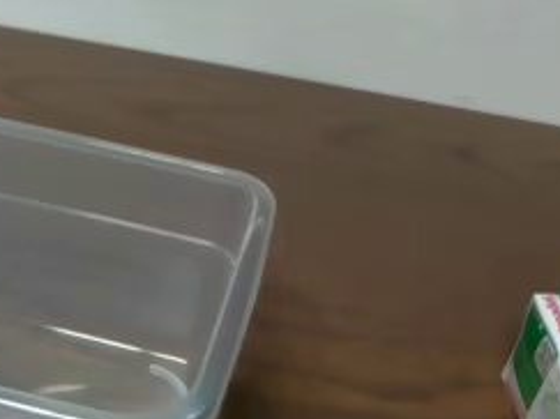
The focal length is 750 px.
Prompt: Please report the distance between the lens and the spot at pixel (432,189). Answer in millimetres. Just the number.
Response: 499

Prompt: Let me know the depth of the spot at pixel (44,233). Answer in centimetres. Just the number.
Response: 32

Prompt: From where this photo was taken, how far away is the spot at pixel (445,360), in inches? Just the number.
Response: 14

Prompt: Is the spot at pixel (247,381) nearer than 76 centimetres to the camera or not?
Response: Yes.

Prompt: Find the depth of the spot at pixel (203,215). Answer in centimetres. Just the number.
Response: 30

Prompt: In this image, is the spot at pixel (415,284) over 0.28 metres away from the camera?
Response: Yes.

